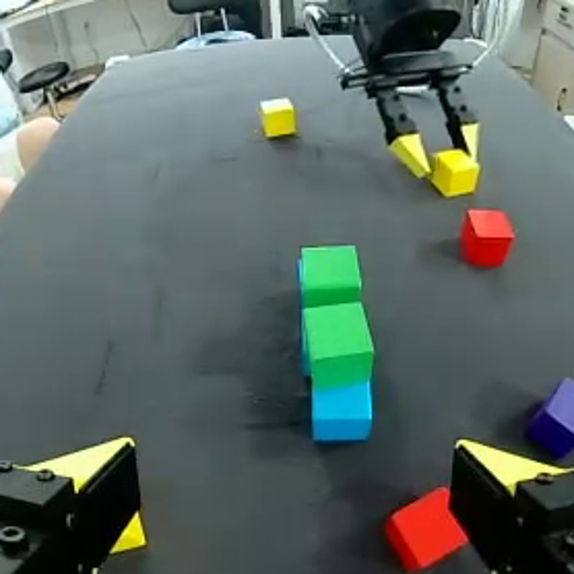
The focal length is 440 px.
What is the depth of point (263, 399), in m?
0.250
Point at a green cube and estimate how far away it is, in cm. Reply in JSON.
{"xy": [339, 345], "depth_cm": 20.2}
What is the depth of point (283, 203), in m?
0.366
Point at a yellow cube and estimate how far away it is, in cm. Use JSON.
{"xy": [453, 176], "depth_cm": 34.8}
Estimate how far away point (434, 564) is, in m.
0.180
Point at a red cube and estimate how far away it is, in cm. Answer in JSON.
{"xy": [486, 236], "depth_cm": 28.8}
